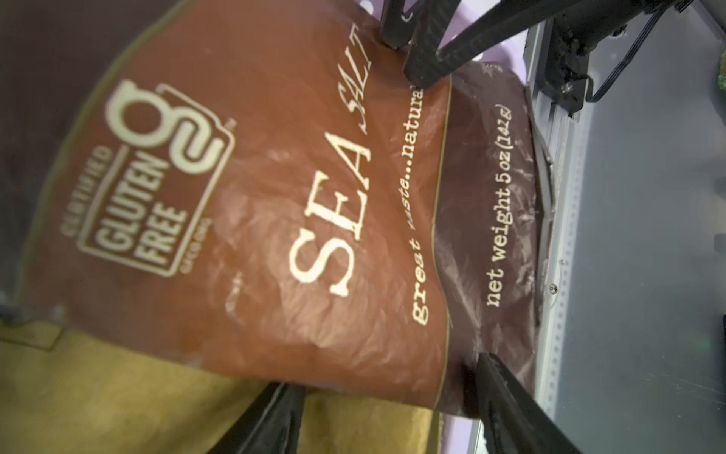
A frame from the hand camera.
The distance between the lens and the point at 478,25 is 3.8 in.
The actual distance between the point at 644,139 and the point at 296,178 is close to 20.7 in.
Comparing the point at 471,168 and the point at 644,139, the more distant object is the point at 644,139.
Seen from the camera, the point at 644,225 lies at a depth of 13.8 in.
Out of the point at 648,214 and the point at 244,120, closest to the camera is the point at 244,120.
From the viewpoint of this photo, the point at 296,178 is 2.6 in away.
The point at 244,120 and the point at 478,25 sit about 3.6 in from each other.
